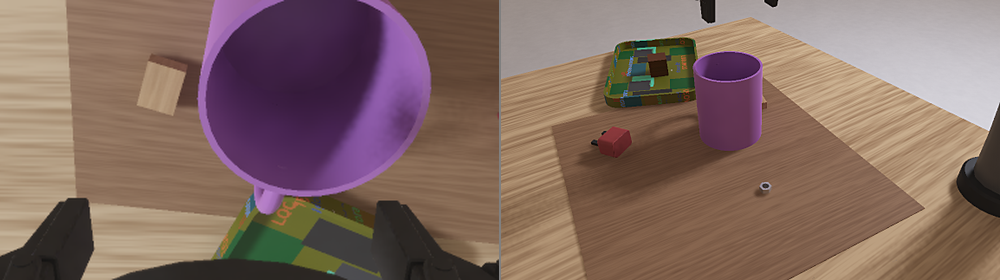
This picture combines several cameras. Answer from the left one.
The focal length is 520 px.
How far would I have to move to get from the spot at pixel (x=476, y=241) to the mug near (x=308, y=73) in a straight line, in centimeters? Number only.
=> 18.4
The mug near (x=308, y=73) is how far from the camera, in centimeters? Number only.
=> 30.6
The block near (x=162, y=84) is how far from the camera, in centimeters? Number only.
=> 30.0
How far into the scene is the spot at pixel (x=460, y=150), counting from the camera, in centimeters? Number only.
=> 33.7
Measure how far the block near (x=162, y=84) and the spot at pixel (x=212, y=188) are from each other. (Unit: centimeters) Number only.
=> 8.6
